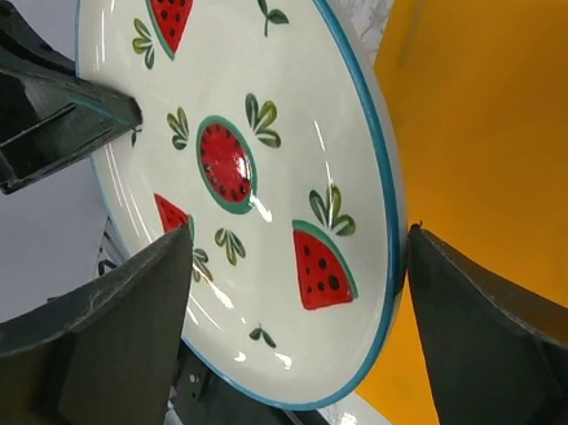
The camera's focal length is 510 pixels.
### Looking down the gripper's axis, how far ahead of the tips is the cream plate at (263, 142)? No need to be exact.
46 millimeters

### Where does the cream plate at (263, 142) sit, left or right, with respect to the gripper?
Left

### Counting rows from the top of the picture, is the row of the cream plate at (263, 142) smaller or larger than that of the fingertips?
Smaller

